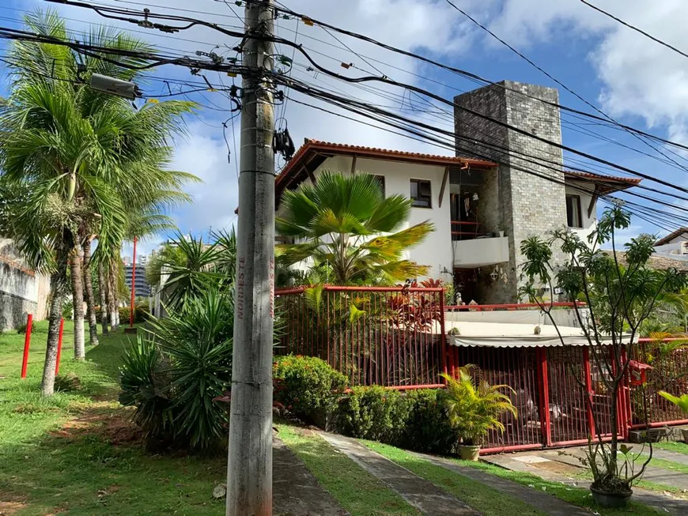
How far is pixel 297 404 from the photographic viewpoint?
27.5ft

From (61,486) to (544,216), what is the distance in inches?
763

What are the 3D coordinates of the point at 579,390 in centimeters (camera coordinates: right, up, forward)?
(515, -291, 1120)

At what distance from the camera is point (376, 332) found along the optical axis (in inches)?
369

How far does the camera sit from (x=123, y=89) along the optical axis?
520cm

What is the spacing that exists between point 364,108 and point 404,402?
5.14 meters

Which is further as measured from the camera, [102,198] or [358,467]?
[102,198]

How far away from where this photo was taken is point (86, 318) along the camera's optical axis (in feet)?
125

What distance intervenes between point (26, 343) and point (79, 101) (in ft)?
17.2

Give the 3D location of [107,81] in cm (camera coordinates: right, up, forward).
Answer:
(-239, 178, 516)

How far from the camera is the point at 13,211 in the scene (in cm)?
954

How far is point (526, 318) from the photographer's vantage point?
15500 millimetres

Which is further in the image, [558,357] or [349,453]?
[558,357]

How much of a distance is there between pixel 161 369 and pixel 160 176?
933 centimetres

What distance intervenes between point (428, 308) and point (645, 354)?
6573 mm

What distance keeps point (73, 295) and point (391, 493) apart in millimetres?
11824

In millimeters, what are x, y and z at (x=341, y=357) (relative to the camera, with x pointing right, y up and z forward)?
(-49, -1752, 8992)

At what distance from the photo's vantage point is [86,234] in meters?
11.3

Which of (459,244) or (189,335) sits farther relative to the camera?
(459,244)

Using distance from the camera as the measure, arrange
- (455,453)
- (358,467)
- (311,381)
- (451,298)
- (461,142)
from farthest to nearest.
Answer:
1. (461,142)
2. (451,298)
3. (455,453)
4. (311,381)
5. (358,467)

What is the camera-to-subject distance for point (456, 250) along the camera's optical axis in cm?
2019

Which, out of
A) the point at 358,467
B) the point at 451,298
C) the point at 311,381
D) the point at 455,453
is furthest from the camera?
the point at 451,298

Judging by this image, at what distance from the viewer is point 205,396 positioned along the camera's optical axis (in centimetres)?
624
